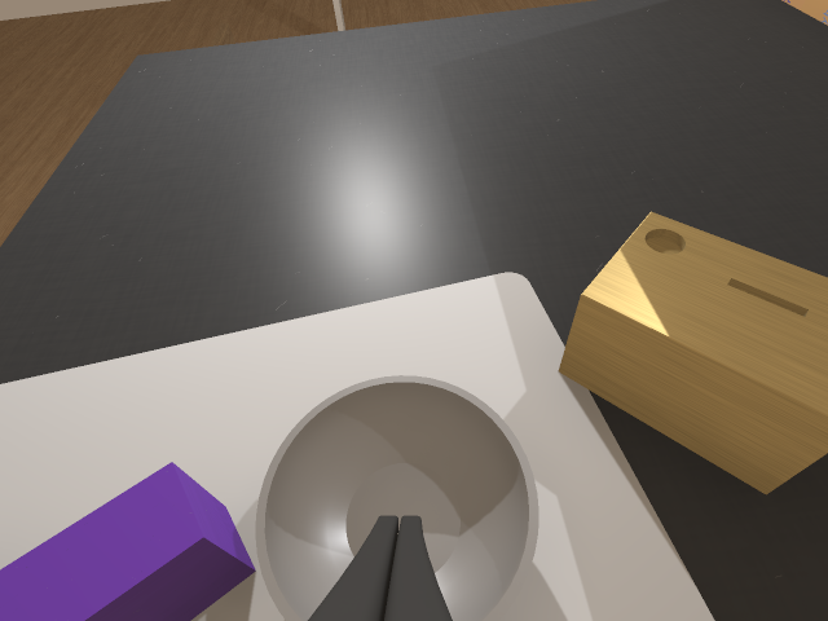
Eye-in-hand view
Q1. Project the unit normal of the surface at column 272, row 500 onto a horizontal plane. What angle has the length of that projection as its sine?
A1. 76 degrees

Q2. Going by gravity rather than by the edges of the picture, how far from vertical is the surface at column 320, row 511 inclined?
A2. 54 degrees

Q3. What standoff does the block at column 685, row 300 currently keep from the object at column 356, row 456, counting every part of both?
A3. 5.9 centimeters

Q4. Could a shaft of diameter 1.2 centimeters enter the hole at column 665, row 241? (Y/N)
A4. Y

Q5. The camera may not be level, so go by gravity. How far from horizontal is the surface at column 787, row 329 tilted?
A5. 0 degrees

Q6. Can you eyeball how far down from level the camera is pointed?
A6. 50 degrees

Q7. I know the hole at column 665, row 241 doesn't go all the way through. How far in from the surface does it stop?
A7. 0.6 centimeters

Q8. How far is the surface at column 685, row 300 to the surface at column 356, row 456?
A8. 16.5 centimeters

